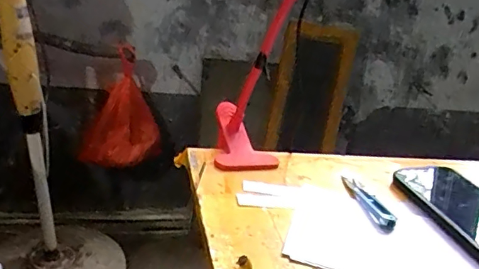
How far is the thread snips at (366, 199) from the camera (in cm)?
48.9
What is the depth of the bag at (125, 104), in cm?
147.4
